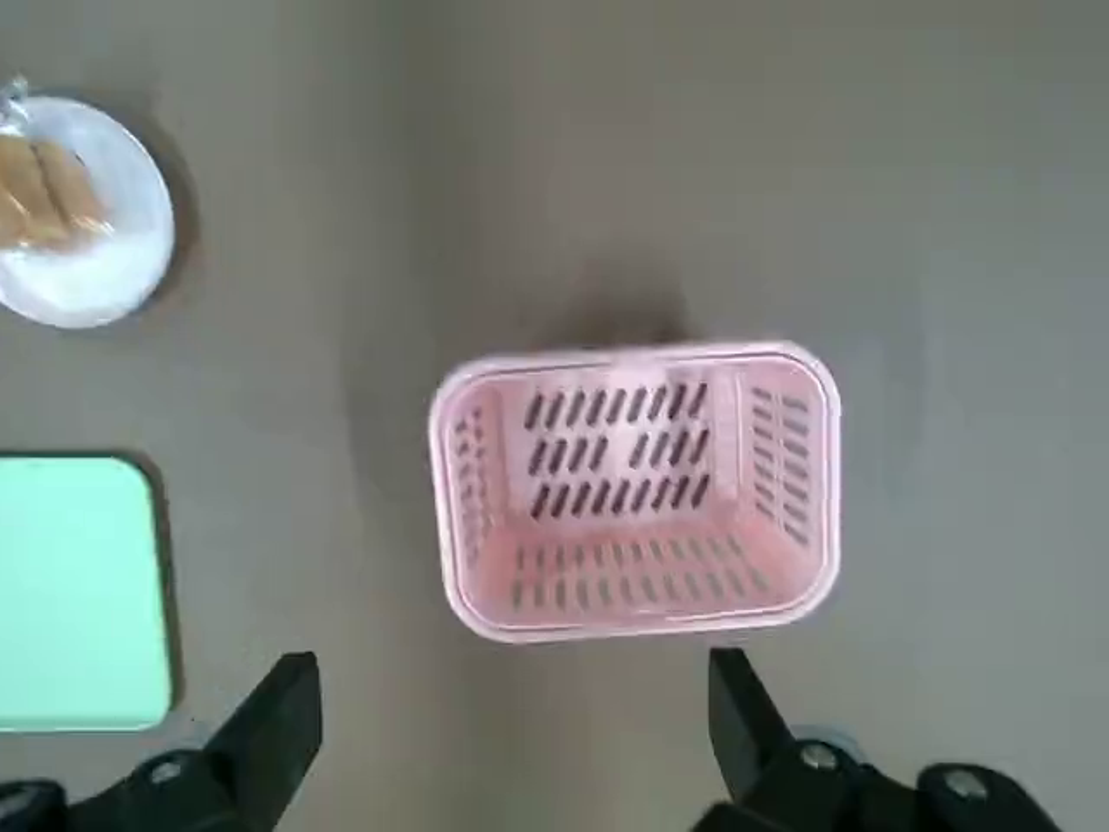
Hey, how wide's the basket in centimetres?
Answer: 27.6 centimeters
